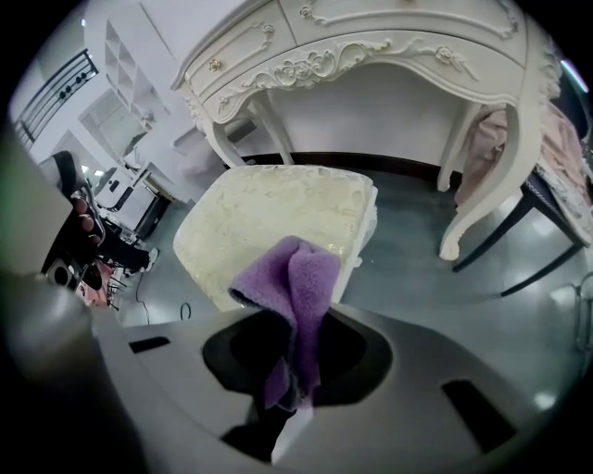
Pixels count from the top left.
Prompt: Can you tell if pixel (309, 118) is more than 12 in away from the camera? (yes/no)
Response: Yes.

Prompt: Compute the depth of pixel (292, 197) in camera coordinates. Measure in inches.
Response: 7.0 in.

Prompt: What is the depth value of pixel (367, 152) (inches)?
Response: 25.7 in.

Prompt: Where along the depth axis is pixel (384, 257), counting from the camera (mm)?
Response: 488 mm.

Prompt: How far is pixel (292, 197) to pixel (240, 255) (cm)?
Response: 9.7 cm.

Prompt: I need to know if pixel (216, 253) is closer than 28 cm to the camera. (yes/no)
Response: Yes.

